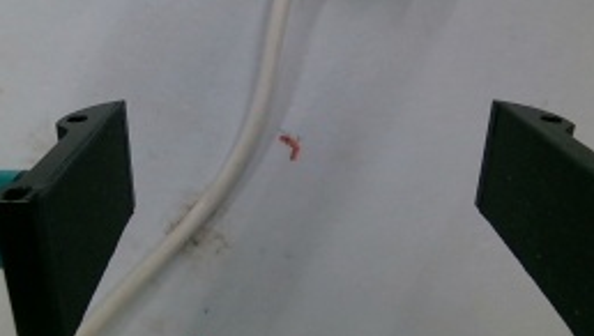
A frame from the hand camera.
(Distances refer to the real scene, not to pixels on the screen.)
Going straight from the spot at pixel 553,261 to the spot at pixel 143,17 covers 17.8 cm.
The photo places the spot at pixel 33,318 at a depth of 7.4 cm.
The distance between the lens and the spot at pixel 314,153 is 20.8 cm.
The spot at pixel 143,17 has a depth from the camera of 20.6 cm.
